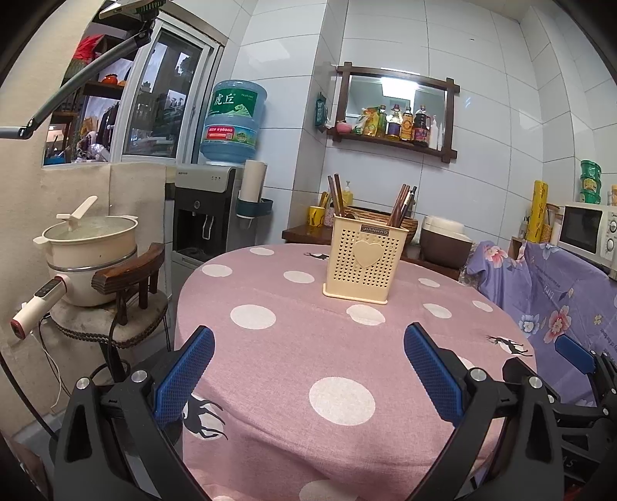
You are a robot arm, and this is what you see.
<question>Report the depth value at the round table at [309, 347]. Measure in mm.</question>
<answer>293 millimeters</answer>
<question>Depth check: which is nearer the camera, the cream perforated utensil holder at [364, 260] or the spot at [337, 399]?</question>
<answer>The spot at [337, 399]</answer>
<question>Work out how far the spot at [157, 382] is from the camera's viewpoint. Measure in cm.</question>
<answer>6.1 centimeters</answer>
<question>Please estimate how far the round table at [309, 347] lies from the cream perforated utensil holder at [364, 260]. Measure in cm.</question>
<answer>20.2 centimeters</answer>
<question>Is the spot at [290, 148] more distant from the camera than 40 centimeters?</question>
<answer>Yes</answer>
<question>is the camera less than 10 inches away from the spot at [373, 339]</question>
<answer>No</answer>
